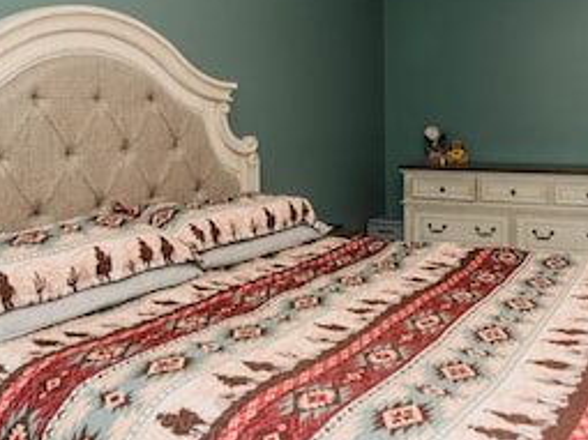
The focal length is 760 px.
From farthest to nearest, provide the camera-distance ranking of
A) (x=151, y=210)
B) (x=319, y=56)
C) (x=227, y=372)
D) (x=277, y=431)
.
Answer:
(x=319, y=56)
(x=151, y=210)
(x=227, y=372)
(x=277, y=431)

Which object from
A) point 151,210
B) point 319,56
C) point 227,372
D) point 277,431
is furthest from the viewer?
point 319,56

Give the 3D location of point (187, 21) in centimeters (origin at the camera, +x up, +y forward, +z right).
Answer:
(94, 357, -49)

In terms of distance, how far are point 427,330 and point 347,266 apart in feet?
2.85

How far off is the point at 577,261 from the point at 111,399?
1902 mm

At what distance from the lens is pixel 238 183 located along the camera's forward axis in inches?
147

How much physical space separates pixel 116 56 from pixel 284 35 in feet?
4.74

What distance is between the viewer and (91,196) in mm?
2968

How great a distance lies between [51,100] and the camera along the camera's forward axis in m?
2.77

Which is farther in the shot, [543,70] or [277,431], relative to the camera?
[543,70]

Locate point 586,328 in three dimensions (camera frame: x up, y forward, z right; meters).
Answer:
(-0.30, 2.04, 0.81)

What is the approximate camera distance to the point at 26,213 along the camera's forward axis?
8.98 ft

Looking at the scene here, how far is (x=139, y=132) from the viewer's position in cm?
315

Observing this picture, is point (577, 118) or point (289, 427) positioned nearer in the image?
point (289, 427)

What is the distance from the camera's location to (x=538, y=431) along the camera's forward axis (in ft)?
4.61

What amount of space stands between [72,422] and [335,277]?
4.01 ft

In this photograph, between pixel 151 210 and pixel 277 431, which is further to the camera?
pixel 151 210

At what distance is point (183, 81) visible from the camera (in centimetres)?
335

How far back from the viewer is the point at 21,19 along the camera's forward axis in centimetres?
264

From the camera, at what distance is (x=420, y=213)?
16.2 ft

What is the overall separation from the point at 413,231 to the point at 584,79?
1.52 m

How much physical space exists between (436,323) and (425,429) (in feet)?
2.34

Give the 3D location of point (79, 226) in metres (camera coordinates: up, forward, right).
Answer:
(-0.01, 2.57, -0.68)
